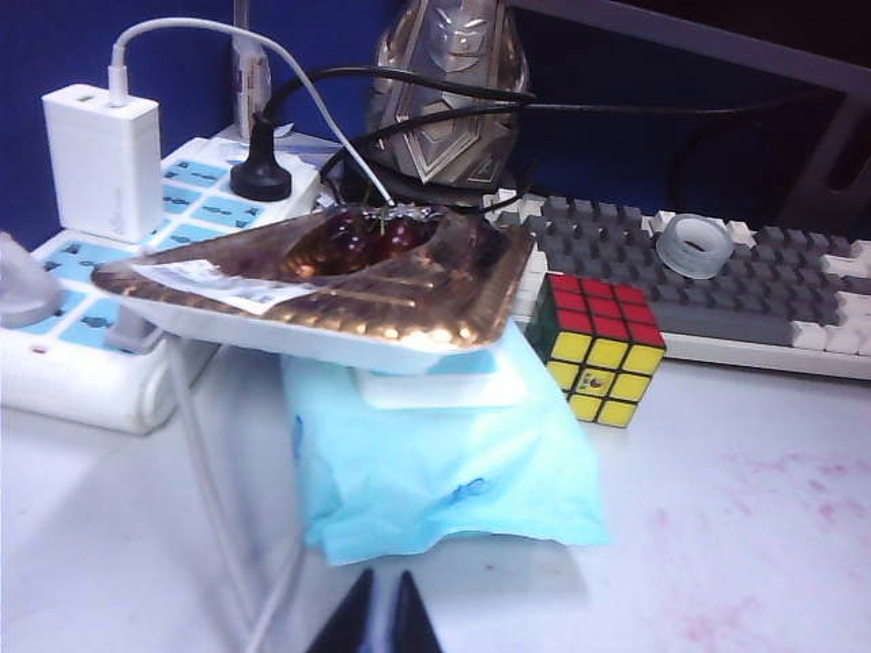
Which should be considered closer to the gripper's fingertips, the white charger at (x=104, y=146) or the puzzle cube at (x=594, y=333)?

the puzzle cube

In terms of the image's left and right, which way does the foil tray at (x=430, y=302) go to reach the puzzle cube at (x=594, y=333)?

right

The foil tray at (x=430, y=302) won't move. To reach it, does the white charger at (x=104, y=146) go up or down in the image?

down

